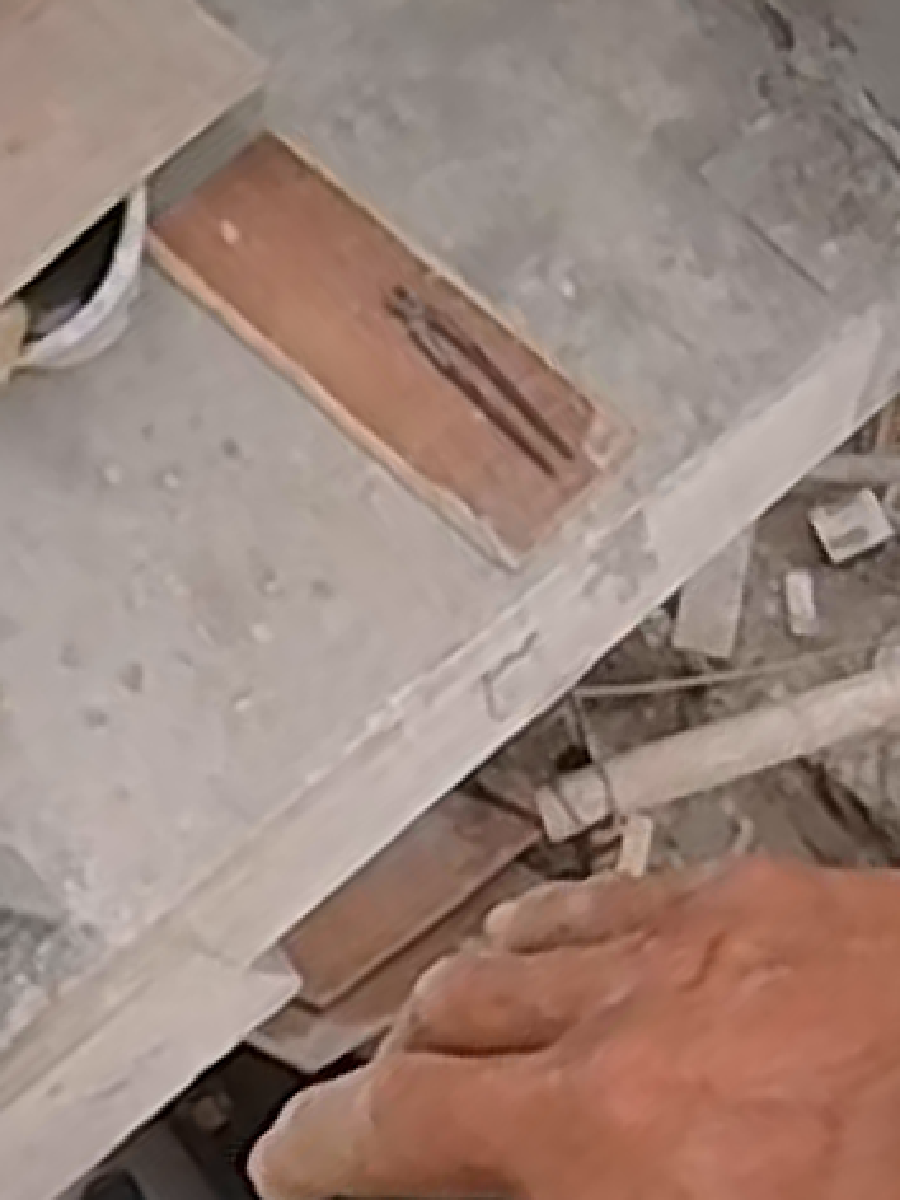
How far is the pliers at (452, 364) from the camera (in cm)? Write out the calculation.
Edges: (393, 288), (568, 463)
Actual size across the line of sight ≈ 21.8 cm
Size in pixels = √((568 − 393)² + (463 − 288)²) = 247 px
Focal length ≈ 1910 px
Distance = focal length × actual size ÷ size in pixels = 1910 × 21.8 ÷ 247 = 168.6 cm
